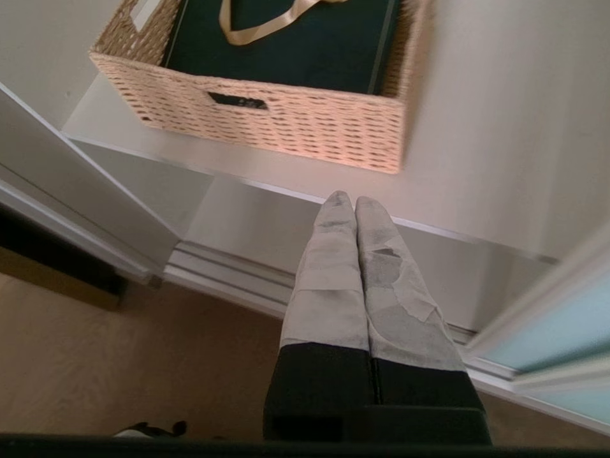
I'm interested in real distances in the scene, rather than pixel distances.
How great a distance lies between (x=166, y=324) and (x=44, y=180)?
50.6cm

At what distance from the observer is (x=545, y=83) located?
515 millimetres

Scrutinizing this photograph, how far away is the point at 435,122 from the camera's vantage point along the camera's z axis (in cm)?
52.2

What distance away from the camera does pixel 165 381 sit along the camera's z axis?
1012 millimetres

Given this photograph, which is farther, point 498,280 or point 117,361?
point 117,361

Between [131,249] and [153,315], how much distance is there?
0.791 feet

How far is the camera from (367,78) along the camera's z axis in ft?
1.763

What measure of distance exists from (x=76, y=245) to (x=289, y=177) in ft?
1.864

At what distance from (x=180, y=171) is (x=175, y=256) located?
0.223 metres

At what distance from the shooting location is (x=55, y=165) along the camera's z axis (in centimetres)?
70.1

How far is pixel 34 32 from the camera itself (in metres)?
0.597

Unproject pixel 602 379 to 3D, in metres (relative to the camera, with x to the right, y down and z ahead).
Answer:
(0.356, 0.180, 0.475)

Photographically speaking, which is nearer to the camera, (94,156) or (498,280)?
(94,156)

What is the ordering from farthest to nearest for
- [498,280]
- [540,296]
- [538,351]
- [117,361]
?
1. [117,361]
2. [498,280]
3. [538,351]
4. [540,296]

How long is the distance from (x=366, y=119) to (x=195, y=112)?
24.0cm

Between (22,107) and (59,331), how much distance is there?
0.715 metres

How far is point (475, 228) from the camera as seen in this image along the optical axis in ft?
1.496

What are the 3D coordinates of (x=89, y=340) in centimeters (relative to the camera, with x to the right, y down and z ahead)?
(-56.9, 29.6, 109.1)

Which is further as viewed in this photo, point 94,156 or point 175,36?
point 94,156

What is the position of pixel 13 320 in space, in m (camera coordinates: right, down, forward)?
(-0.816, 0.256, 1.154)

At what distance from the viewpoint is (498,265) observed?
89.2 centimetres

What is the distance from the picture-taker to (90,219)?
79.8 centimetres

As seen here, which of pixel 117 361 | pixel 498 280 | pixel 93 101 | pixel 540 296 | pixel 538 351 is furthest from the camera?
pixel 117 361
